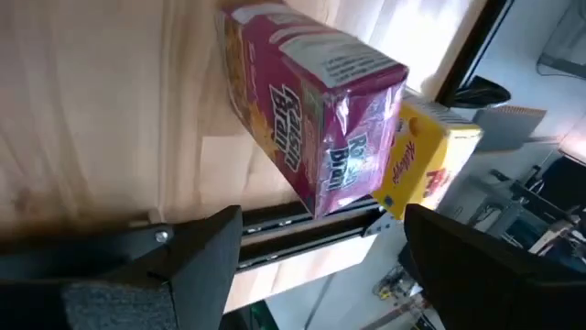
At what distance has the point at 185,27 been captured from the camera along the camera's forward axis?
0.179m

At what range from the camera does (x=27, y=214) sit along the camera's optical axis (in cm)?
19.5

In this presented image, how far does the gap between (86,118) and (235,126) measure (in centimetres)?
9.9

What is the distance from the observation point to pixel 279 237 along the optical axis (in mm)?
346

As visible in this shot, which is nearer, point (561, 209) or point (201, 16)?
point (201, 16)

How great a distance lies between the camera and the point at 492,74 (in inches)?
14.20

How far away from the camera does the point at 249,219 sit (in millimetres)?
300

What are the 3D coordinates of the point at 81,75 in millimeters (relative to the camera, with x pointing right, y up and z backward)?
(-123, 51, -167)

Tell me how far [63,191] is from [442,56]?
14.30 inches

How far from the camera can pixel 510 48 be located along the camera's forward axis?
1.187 ft

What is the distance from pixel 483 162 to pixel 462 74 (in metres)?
3.170

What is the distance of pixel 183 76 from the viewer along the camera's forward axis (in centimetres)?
19.6

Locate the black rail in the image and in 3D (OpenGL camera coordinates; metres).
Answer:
[302,233], at (0.005, -0.083, -0.365)

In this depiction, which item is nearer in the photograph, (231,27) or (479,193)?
(231,27)

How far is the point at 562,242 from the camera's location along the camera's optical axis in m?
2.816

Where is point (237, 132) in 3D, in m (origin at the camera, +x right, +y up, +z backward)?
(-0.050, 0.027, -0.243)

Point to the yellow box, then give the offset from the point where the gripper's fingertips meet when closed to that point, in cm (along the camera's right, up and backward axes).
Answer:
(426,165), offset (6.7, 1.9, -7.2)

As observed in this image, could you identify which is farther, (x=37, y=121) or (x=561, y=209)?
(x=561, y=209)

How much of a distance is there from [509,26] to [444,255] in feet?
1.228
